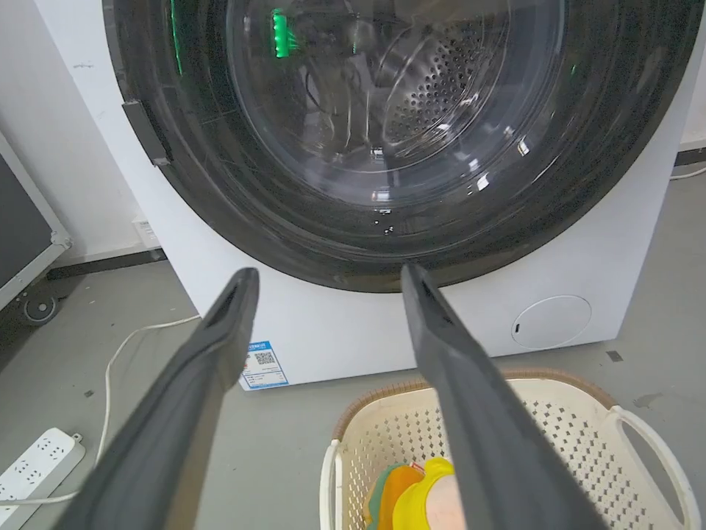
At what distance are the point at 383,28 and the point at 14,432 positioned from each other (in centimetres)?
97.1

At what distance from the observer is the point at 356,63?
364 mm

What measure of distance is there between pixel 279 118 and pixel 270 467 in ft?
1.594

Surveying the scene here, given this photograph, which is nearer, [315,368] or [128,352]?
[315,368]

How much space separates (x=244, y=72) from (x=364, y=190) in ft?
0.590

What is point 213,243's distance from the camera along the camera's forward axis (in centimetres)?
43.4

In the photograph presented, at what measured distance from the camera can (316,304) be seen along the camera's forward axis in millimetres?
498

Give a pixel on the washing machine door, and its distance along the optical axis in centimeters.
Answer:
[204, 185], 35.7 centimeters

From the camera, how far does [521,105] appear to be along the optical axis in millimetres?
370

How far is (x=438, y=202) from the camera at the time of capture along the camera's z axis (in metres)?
0.400

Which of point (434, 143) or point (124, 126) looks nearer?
point (124, 126)

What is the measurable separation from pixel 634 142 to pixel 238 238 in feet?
1.317

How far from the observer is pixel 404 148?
416 mm

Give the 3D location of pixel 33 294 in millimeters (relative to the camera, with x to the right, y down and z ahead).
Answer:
(-881, 81, 934)

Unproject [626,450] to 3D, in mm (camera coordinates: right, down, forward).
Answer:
(261, 177, 343)

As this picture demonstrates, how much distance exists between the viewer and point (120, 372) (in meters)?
0.759

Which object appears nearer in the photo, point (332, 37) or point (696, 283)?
point (332, 37)

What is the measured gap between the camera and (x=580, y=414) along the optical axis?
40.0 cm
